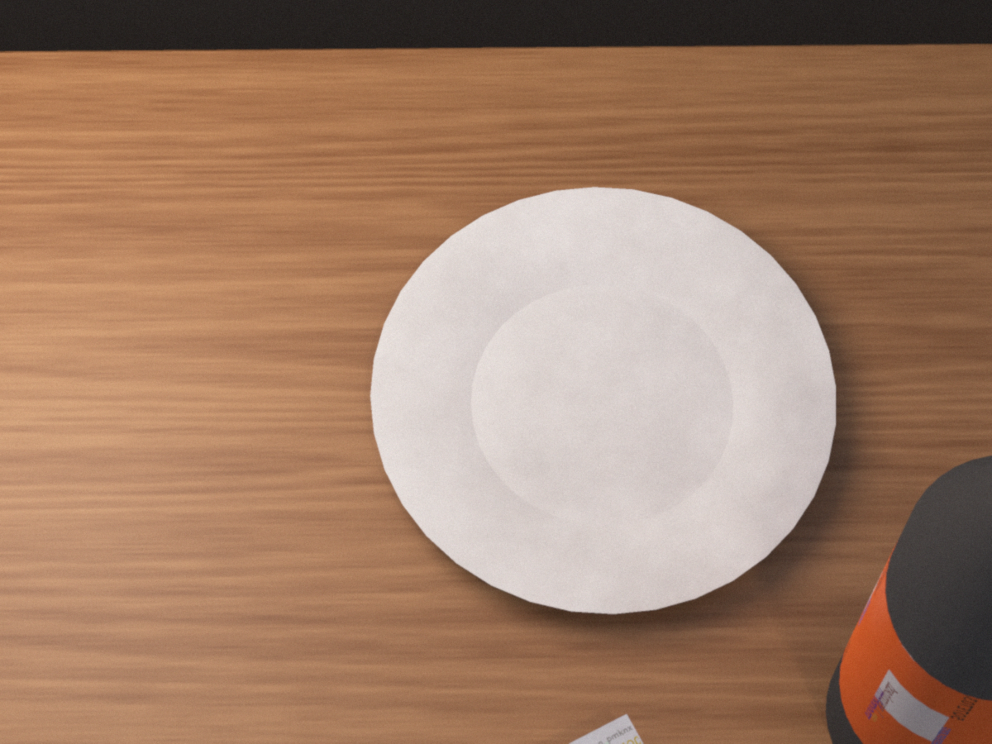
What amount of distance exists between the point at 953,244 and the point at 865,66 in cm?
9.8

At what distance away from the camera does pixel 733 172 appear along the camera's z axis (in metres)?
1.025

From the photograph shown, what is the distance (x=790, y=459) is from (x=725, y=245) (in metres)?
0.103

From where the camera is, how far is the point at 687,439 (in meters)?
0.967

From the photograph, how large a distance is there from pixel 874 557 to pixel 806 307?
112 mm

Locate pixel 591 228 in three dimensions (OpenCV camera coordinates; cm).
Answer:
(4.2, -6.3, 100.0)

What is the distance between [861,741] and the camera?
0.876 m

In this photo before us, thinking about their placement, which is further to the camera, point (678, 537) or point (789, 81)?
point (789, 81)

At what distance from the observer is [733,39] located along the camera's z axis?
1.196 meters

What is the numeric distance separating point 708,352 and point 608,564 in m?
0.110

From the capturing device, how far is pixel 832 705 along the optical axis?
0.904 m

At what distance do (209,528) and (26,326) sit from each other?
12.6cm

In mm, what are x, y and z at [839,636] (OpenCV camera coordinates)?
(142, 109, 936)

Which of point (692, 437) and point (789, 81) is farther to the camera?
point (789, 81)

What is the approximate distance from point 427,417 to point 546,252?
9.4 centimetres

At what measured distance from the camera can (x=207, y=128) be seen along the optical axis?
1.033 metres

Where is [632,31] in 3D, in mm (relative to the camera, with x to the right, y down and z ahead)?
(72, -178, 1189)

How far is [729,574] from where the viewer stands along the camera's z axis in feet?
3.051

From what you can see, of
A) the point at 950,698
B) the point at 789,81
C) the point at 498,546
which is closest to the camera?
the point at 950,698

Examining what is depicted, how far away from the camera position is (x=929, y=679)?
2.548 ft

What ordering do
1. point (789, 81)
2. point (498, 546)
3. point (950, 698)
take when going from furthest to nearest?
point (789, 81)
point (498, 546)
point (950, 698)

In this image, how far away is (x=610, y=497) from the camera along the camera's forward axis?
0.956m
